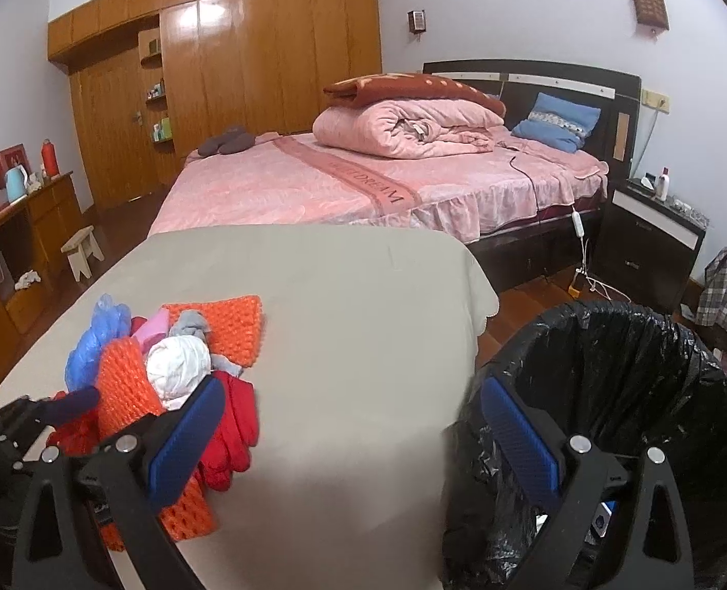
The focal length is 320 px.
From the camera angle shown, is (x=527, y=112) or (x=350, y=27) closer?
(x=527, y=112)

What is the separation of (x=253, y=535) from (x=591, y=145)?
184.4 centimetres

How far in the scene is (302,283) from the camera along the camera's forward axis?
0.350 metres

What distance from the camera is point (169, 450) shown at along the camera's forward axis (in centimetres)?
6.7

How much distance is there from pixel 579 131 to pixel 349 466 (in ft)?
5.608

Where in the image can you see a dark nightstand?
(650, 242)

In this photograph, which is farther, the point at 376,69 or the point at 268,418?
the point at 376,69

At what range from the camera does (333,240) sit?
42.7 cm

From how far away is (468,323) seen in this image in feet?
0.970

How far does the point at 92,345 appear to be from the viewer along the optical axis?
7.63 inches

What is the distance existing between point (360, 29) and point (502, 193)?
116.80 inches

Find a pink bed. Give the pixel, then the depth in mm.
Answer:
(353,181), 865 mm

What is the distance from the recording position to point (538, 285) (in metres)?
1.166

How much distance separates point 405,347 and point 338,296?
9.8cm

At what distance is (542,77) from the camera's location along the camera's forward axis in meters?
1.305

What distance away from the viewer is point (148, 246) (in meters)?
0.474

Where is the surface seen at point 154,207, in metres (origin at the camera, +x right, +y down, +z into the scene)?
(-2.009, -0.847, 2.463)

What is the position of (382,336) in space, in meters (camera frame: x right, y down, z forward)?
(0.017, 0.037, 0.276)

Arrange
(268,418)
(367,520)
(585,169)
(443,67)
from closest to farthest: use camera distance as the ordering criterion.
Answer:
(367,520)
(268,418)
(585,169)
(443,67)

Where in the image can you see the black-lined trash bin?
(635, 366)

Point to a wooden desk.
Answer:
(19,242)
